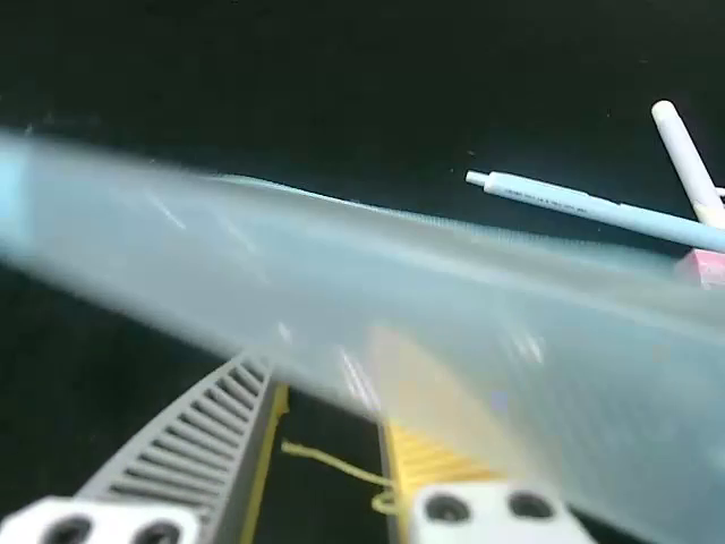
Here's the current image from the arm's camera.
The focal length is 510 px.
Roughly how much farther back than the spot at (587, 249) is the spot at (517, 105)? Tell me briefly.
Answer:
59 mm.
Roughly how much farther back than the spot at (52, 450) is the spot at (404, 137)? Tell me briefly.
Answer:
93 mm.
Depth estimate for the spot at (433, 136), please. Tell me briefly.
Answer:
283 mm or so.
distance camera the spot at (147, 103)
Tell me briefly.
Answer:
Approximately 291 mm.
